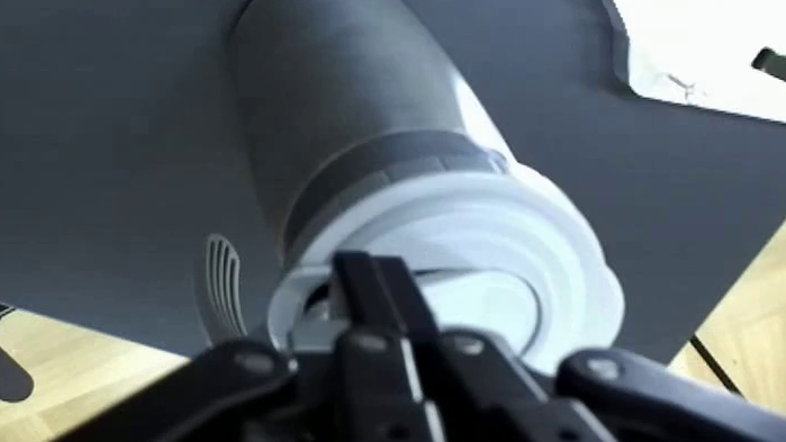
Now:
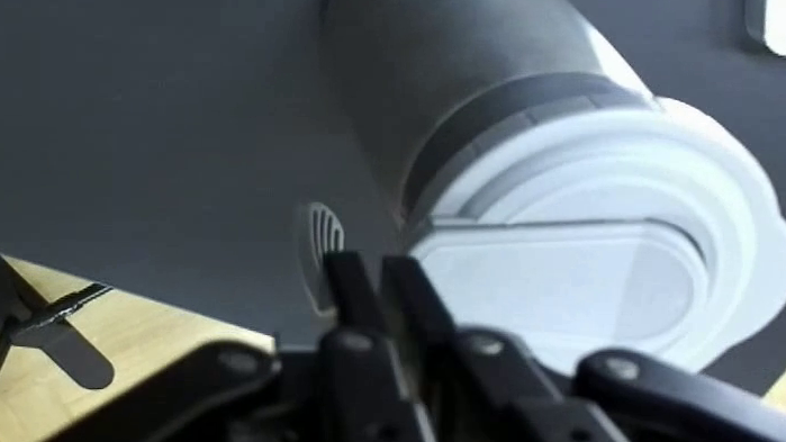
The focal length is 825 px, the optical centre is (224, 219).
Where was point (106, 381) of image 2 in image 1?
[25, 394]
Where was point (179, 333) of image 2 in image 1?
[93, 347]
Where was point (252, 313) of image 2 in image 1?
[155, 331]
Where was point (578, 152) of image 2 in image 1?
[430, 209]
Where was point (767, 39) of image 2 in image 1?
[630, 82]
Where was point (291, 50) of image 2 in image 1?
[198, 82]
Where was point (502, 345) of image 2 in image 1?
on the gripper
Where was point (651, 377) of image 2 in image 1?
on the gripper
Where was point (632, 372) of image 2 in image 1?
on the gripper
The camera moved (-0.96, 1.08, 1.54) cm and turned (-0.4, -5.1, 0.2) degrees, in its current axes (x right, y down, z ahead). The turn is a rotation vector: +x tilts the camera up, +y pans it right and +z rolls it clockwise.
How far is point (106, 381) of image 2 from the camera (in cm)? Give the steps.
In image 1: (25, 394)
Lens distortion: small
Corrected for the turn = (25, 394) rotated by (0.4, 5.1, -0.2) degrees = (102, 386)
Parallax in y = 386 - 381 = 5 px, too small to triangulate
Estimated depth ~ 145.5 cm
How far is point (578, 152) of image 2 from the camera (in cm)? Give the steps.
In image 1: (430, 209)
Lens distortion: small
Corrected for the turn = (430, 209) rotated by (0.4, 5.1, -0.2) degrees = (510, 202)
Parallax in x = 510 - 578 = -68 px
Pixels from centre = 510 - 224 = 286 px
Depth = (focal length * move right - pixels from centre * move ahead) / parallax = (825 * (-0.96) - 286 * 1.54) / (-68) = (-792 - 440.44) / (-68) = -1232.44 / (-68) = 18.1 cm
